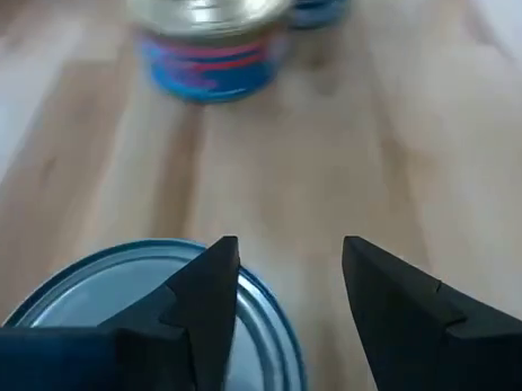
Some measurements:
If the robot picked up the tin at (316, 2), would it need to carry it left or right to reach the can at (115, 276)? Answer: left
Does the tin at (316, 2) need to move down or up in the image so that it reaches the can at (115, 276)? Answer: down
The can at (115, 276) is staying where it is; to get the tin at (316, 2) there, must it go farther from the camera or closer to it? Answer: closer
